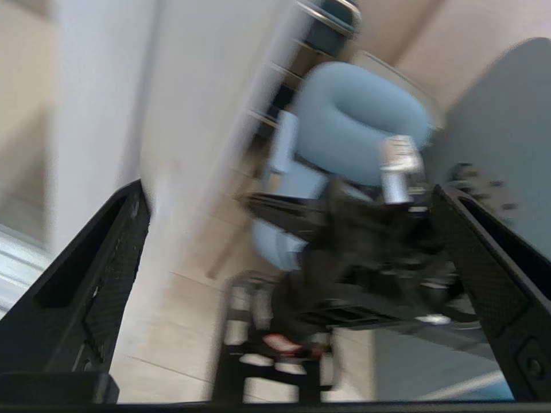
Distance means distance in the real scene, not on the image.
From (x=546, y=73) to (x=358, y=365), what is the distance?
1.33 meters

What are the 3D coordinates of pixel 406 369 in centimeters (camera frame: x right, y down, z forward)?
(50.2, 62.9, 145.4)

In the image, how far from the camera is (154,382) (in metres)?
1.20

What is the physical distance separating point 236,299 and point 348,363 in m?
1.24

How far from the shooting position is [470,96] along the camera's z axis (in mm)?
1706

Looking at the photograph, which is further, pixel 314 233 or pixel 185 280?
pixel 185 280

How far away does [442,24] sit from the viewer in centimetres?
164.8

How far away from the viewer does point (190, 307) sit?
141.8cm

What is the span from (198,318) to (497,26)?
5.555 feet

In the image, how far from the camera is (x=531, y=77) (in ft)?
4.70

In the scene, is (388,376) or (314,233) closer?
(314,233)

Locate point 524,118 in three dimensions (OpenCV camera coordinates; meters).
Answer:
(0.889, -0.315, 1.371)

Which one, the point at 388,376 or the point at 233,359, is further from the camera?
the point at 388,376

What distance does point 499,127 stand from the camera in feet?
4.80

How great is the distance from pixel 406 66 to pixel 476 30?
30.2 centimetres

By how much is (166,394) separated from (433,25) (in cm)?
179.8

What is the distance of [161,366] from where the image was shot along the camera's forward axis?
123.9cm

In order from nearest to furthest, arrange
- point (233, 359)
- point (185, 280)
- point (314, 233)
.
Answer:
point (314, 233) → point (233, 359) → point (185, 280)

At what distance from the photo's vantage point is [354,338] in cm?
165.9

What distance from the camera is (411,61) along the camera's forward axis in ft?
5.74

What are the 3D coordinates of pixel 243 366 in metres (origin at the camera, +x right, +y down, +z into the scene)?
(-0.042, 0.203, 0.472)

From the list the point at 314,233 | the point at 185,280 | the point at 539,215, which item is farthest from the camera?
the point at 185,280

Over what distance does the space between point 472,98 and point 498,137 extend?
1.049 feet
